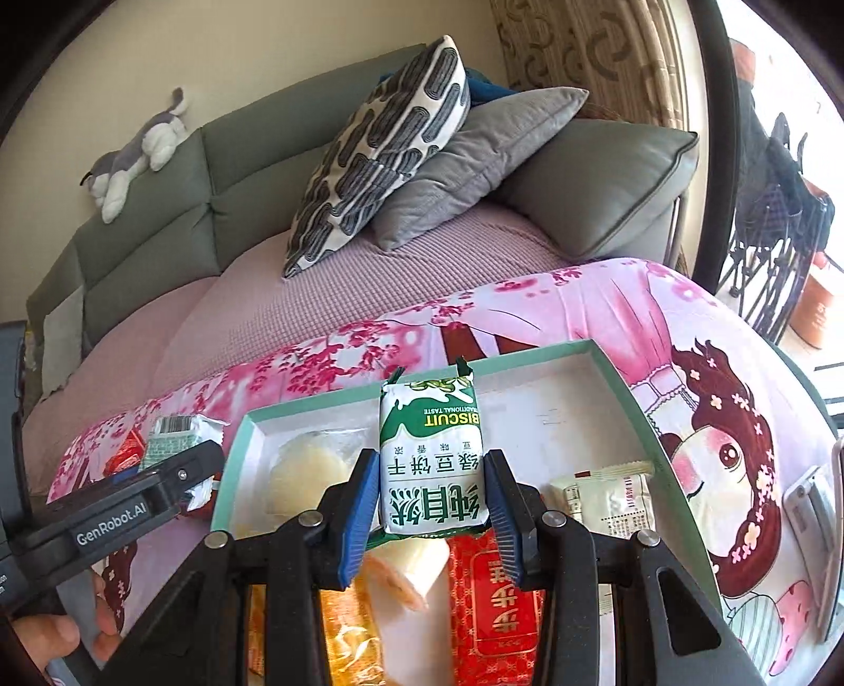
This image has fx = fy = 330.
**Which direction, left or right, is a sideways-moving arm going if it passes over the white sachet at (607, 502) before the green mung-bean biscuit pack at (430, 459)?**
left

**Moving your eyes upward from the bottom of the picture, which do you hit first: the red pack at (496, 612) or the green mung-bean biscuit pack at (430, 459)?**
the red pack

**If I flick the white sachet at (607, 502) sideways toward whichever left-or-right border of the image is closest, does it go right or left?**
right

